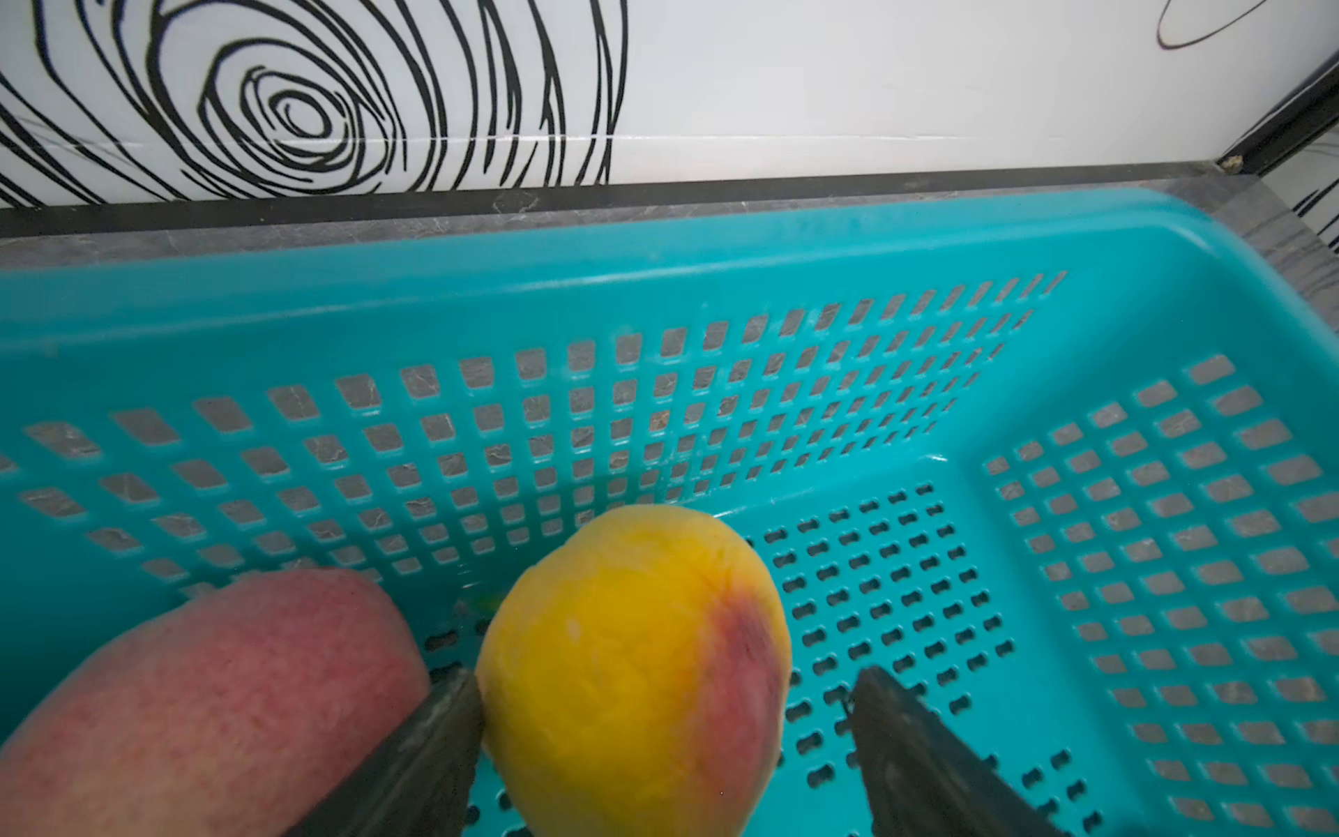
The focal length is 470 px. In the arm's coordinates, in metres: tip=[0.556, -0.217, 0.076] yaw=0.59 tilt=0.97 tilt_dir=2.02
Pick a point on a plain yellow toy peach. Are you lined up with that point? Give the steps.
Plain yellow toy peach: at (634, 660)
Going straight down, the gripper lands at: (665, 689)
Error right in the image ≈ -0.007 m
Error up in the image ≈ 0.005 m
Image right, in the arm's axes = (cos(yaw), sin(yaw)) = (cos(0.59), sin(0.59)) = (0.831, 0.556)
Image up, in the arm's axes = (-sin(yaw), cos(yaw)) = (-0.556, 0.831)
Move = error right × image right + error up × image up = -0.007 × (0.831, 0.556) + 0.005 × (-0.556, 0.831) = (-0.009, 0.000) m
New position = tip + move = (0.556, -0.217) + (-0.009, 0.000) = (0.547, -0.217) m
Distance to move = √((-0.009)² + 0.000²) = 0.009 m
Lined up (within 0.02 m)? 0.009 < 0.02, so yes
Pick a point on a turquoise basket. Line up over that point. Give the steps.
Turquoise basket: at (1001, 408)
Going straight down, the gripper lands at: (665, 689)
Error right in the image ≈ 0.145 m
Error up in the image ≈ 0.094 m
Image right, in the arm's axes = (cos(yaw), sin(yaw)) = (cos(0.59), sin(0.59)) = (0.831, 0.556)
Image up, in the arm's axes = (-sin(yaw), cos(yaw)) = (-0.556, 0.831)
Move = error right × image right + error up × image up = 0.145 × (0.831, 0.556) + 0.094 × (-0.556, 0.831) = (0.068, 0.159) m
New position = tip + move = (0.556, -0.217) + (0.068, 0.159) = (0.624, -0.058) m
Distance to move = √(0.068² + 0.159²) = 0.173 m
Lined up to begin with (within 0.02 m)? 0.173 ≥ 0.02, so no
